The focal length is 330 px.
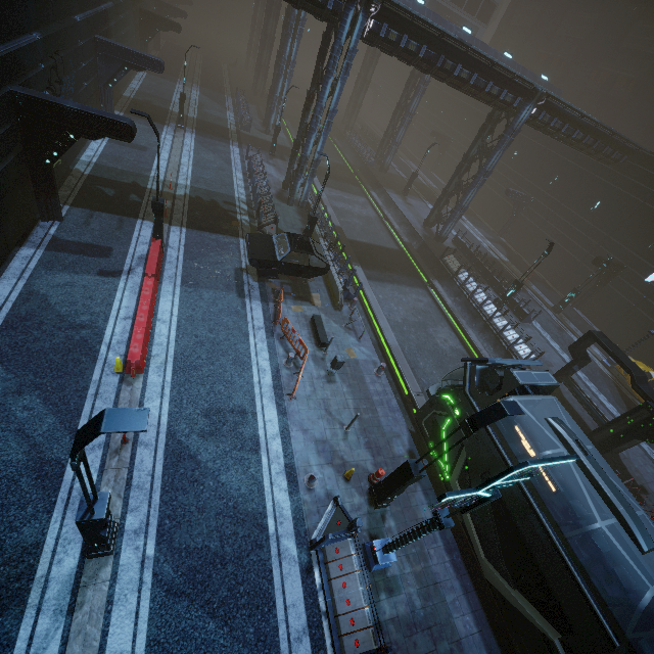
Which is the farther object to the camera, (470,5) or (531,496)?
(470,5)

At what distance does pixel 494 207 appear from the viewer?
3975cm

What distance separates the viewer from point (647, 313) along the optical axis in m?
25.8

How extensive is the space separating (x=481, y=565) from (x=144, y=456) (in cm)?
1056

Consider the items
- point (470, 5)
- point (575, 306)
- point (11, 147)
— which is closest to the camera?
point (11, 147)

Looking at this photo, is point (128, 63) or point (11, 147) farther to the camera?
point (128, 63)

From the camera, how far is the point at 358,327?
16750 millimetres

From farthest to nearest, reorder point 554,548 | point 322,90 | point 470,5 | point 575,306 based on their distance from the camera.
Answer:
point 470,5 → point 575,306 → point 322,90 → point 554,548

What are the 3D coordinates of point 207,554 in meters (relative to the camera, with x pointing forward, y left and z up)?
(8.20, 2.99, -5.70)

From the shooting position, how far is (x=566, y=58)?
46750 millimetres

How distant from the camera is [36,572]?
696 centimetres

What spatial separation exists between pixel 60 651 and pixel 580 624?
11078 mm

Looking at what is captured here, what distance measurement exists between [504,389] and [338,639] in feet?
25.9

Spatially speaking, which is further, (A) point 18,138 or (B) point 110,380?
(A) point 18,138

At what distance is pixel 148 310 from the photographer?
11820 millimetres

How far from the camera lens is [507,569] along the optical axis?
9.34m

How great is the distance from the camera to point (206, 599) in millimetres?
7621

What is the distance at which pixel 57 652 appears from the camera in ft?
20.9

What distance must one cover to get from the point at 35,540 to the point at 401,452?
34.8ft

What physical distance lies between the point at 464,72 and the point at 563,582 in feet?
82.5

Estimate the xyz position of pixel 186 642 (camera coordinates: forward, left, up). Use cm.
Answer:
(704, 302, -678)

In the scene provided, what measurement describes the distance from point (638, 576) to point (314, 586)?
8476mm

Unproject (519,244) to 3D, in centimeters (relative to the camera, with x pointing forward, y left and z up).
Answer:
(3631, -2139, 913)
